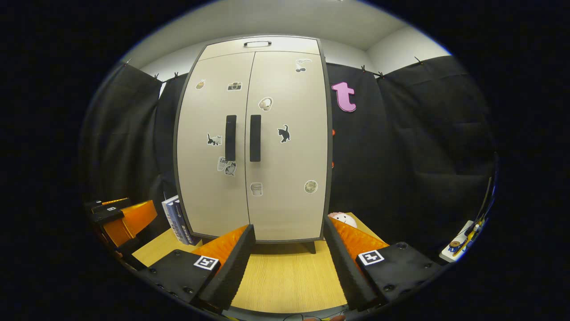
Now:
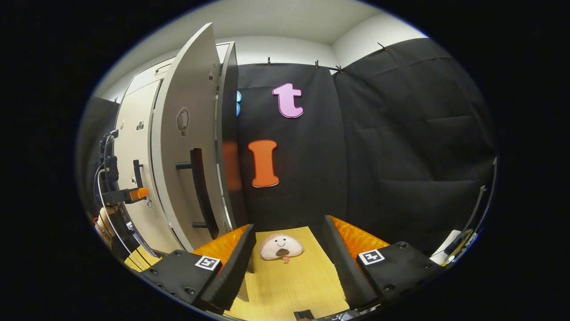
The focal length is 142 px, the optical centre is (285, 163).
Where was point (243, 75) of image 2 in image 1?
hidden
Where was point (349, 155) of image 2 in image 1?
[390, 149]
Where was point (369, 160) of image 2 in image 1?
[405, 154]
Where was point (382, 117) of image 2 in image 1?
[416, 118]
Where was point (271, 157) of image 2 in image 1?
hidden
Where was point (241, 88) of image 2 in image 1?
hidden
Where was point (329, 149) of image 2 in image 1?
[375, 141]
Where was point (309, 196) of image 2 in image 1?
[357, 179]
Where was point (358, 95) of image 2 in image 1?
[398, 99]
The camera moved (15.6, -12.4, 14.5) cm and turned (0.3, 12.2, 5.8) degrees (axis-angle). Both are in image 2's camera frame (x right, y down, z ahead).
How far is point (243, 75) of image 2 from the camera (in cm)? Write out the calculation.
Same point in image 1: hidden, so can't triangulate
Depth by eye ≈ 67.1 cm
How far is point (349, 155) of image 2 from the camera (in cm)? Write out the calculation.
Same point in image 1: (390, 149)
Lens distortion: too large to triangulate
Depth by eye ≈ 86.5 cm
